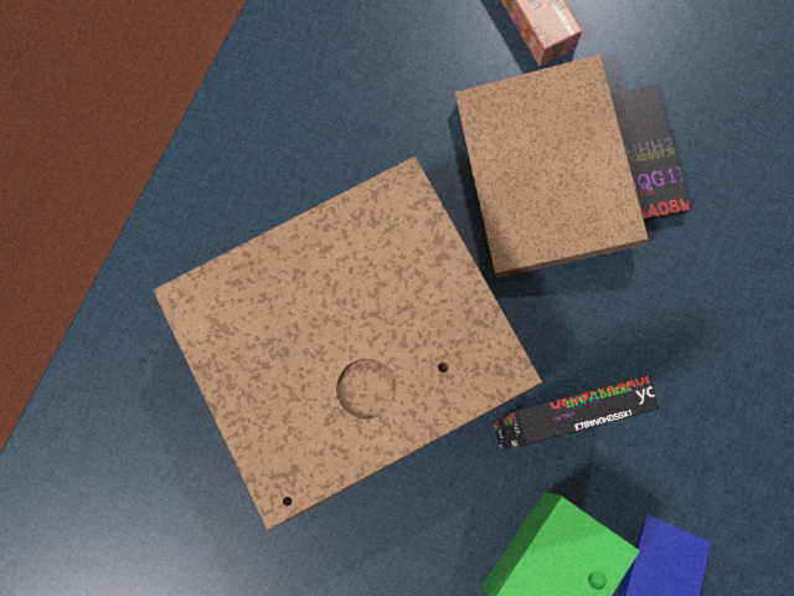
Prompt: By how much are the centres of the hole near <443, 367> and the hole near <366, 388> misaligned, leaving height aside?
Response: 4.6 cm

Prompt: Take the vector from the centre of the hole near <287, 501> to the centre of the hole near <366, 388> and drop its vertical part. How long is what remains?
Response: 7.8 cm

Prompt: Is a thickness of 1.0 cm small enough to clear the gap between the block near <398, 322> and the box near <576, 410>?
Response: no

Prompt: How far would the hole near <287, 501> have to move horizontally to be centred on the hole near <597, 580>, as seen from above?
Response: 18.0 cm

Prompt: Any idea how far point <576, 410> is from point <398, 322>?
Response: 12.6 cm

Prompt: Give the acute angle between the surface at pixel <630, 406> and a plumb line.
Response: 90°

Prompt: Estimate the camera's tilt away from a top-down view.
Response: 11°

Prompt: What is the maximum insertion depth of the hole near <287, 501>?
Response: 0.8 cm

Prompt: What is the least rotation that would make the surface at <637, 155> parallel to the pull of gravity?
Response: 90°

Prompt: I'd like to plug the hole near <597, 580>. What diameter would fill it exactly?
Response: 1.0 cm

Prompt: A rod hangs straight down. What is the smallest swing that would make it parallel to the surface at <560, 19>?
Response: 90°

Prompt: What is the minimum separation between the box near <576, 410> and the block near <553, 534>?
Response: 3.3 cm

